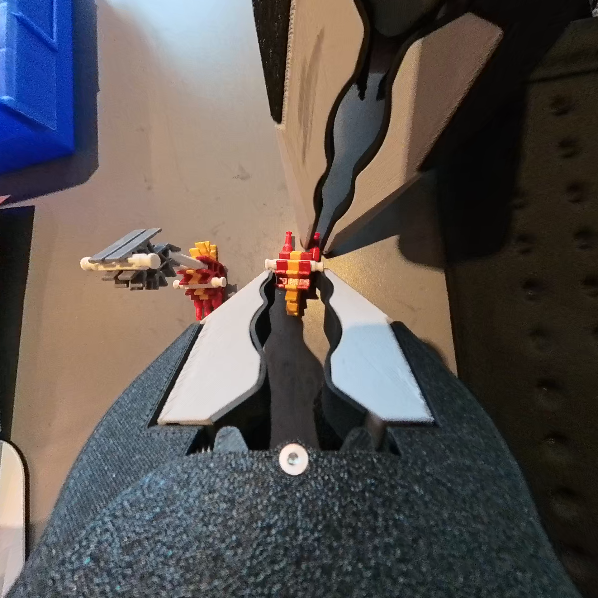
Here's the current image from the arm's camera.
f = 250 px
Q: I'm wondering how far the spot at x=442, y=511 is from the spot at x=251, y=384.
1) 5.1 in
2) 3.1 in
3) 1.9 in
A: 3)
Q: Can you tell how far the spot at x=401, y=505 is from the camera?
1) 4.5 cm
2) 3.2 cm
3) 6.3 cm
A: 1)
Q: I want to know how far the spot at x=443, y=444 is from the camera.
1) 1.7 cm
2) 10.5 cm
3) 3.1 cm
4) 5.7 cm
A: 4)
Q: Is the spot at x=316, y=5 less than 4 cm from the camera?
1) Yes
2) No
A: 2)
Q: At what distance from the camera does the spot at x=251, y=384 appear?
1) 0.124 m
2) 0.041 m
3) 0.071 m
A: 3)
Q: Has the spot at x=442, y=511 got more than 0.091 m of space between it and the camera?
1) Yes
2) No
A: 2)
